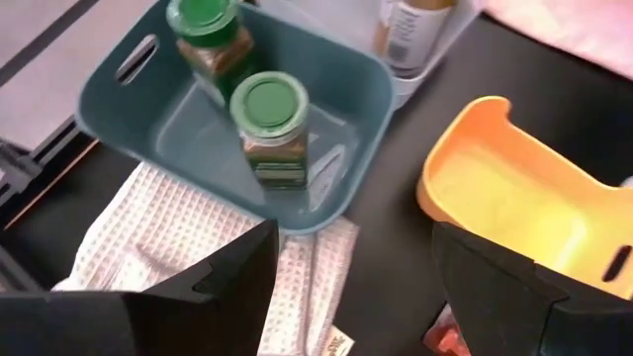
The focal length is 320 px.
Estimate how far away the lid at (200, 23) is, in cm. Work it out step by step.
Actual size ≈ 4.4 cm
Edge pixels: (169, 23), (238, 23)
Size in pixels = 238 - 169 = 69 px
Depth = focal length × actual size / size in pixels = 320 × 4.4 / 69 = 20.4 cm
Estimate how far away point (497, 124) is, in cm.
26.2
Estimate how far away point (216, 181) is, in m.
0.287
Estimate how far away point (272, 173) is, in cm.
24.2
